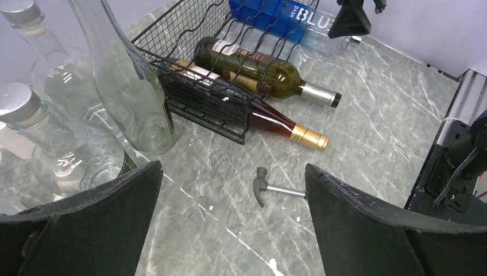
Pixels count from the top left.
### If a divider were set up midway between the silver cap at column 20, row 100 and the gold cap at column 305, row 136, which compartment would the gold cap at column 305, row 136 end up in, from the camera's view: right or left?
right

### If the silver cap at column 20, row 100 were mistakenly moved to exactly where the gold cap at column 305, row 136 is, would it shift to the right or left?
right

